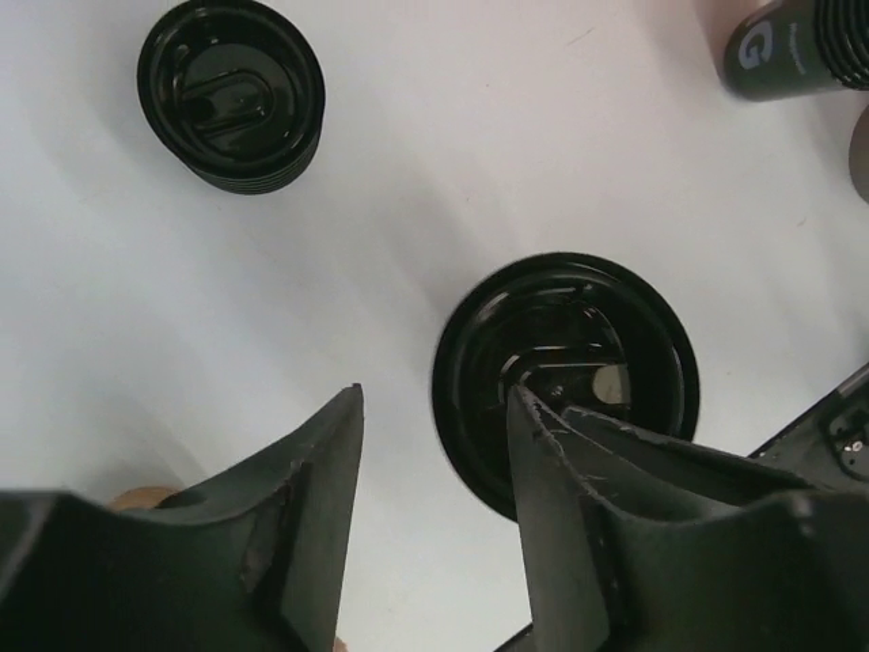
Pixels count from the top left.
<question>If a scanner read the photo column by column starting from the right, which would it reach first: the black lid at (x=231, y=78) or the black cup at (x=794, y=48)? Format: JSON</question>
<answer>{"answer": "the black cup"}</answer>
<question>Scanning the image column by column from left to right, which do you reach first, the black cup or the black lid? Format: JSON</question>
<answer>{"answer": "the black lid"}</answer>
